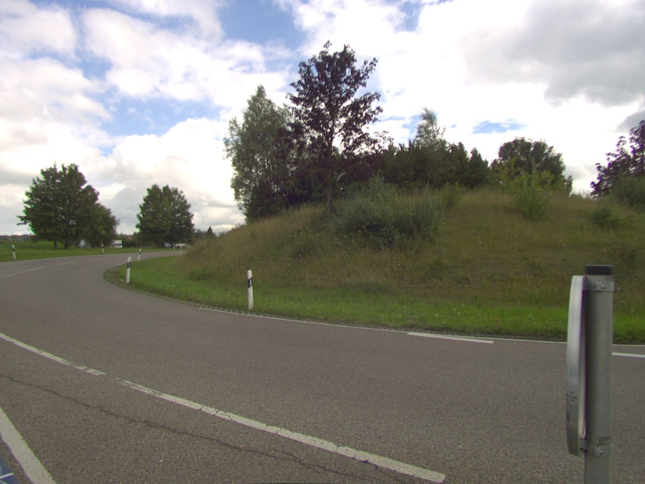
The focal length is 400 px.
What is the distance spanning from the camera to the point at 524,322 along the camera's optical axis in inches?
369

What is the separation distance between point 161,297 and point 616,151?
3052 cm

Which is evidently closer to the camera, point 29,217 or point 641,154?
point 641,154

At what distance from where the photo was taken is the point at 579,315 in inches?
386

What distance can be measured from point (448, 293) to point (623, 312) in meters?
4.42

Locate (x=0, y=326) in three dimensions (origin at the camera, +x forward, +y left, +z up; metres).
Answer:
(7.17, 6.09, -1.55)

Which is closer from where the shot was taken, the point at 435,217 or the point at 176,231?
the point at 435,217

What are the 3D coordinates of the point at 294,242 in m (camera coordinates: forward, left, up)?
(18.58, 1.30, -0.01)

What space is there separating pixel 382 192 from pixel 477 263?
6866 mm

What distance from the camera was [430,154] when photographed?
1059 inches

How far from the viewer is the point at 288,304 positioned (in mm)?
12303

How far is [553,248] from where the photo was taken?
14638 mm

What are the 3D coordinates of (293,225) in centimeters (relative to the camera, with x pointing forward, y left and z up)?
(2158, 160, 85)

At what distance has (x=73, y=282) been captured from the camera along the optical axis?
1629 cm

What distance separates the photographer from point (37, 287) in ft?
45.8

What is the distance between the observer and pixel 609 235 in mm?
15453

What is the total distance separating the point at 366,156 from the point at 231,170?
14174 millimetres

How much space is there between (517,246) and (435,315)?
19.4 feet

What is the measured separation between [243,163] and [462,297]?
19.4m

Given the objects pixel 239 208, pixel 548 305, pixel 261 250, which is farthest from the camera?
pixel 239 208

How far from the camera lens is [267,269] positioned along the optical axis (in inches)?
658

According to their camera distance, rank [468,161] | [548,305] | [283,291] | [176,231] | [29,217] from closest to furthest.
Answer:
[548,305], [283,291], [468,161], [29,217], [176,231]

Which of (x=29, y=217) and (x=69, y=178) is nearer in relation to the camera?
(x=29, y=217)
